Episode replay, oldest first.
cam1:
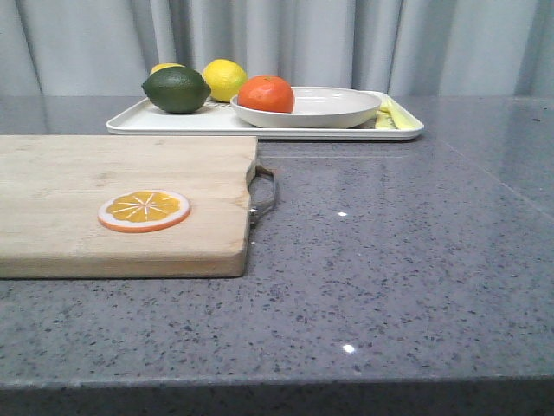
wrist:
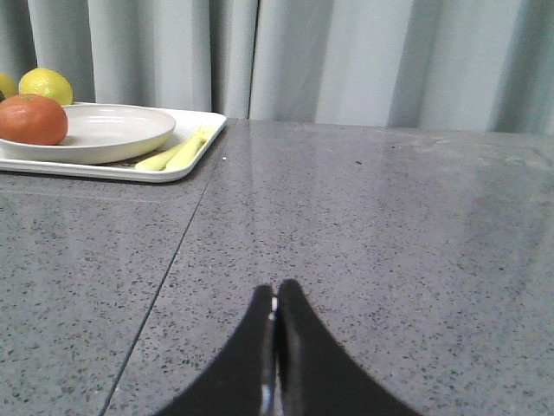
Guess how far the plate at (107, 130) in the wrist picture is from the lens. The depth is 56.4 cm.
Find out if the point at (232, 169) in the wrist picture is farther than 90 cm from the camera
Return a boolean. false
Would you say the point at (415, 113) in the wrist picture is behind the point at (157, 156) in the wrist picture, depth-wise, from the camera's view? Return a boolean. true
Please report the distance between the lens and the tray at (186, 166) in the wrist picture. Somewhere near 42.6 cm.
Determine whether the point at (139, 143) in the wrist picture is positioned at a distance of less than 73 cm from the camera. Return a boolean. true
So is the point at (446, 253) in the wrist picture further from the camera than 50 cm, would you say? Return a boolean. false
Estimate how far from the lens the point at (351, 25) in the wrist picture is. Estimated at 64.5 cm.
